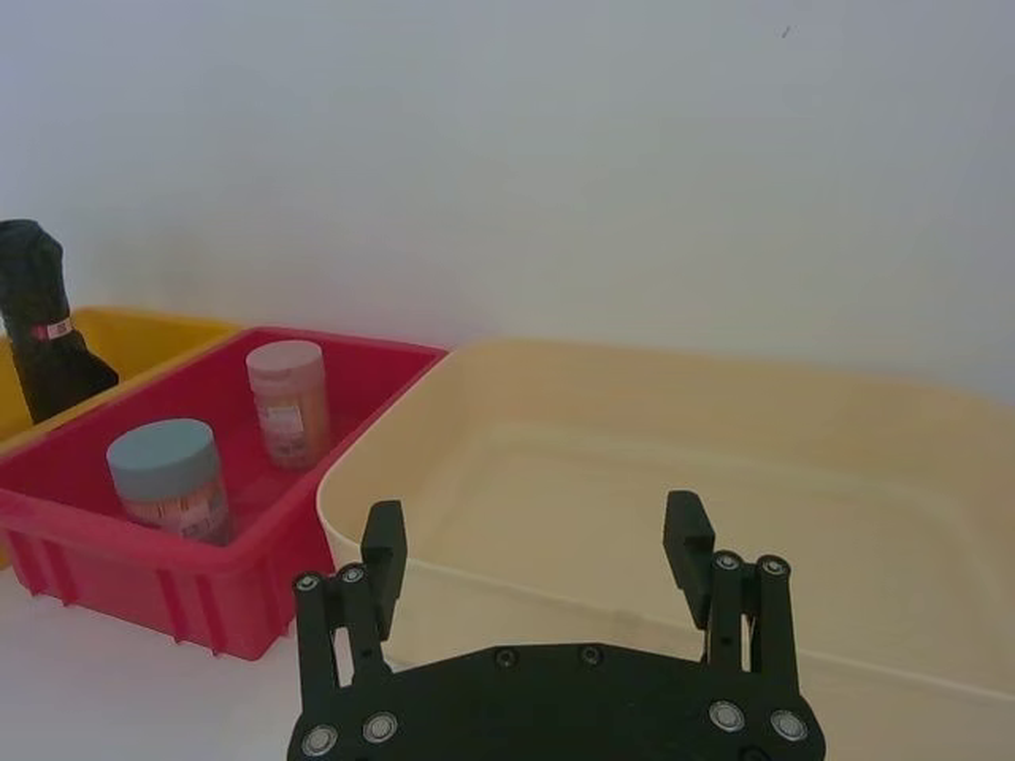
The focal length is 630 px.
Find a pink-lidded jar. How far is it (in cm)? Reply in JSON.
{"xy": [283, 368], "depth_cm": 40.5}
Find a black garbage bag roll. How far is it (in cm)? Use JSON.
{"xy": [61, 373], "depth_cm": 45.5}
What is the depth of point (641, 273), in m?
0.43
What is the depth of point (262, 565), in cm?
27.9
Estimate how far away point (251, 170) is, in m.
0.48
